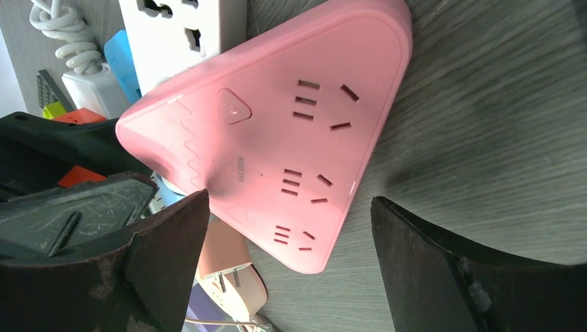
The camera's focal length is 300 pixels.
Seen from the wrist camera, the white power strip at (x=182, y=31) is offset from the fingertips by 5 centimetres to the left.
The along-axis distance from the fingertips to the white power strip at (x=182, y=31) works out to 5 centimetres.
